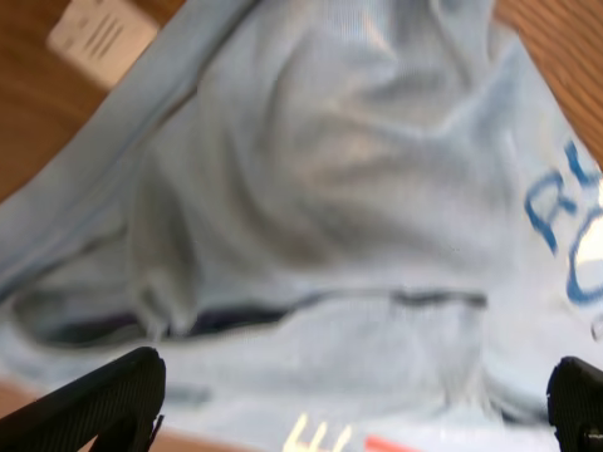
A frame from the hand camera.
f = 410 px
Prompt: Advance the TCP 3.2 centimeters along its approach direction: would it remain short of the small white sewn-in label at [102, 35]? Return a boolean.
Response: true

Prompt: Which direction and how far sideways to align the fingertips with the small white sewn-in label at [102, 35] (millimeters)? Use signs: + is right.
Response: -84

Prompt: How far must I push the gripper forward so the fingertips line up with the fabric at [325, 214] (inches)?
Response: 3.5

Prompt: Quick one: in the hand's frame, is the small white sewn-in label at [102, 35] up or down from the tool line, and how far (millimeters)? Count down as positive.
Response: -70

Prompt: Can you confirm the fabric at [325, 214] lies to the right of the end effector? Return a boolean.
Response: false

